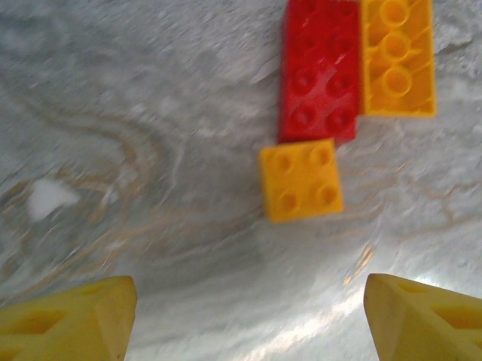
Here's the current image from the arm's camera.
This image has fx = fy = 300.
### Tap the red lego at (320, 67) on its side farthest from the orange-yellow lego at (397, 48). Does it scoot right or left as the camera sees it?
right

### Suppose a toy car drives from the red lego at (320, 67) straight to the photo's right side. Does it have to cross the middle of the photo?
no

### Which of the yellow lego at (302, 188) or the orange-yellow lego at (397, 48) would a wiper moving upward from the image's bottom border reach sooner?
the yellow lego

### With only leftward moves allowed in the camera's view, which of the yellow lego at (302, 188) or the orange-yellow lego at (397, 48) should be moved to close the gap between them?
the orange-yellow lego

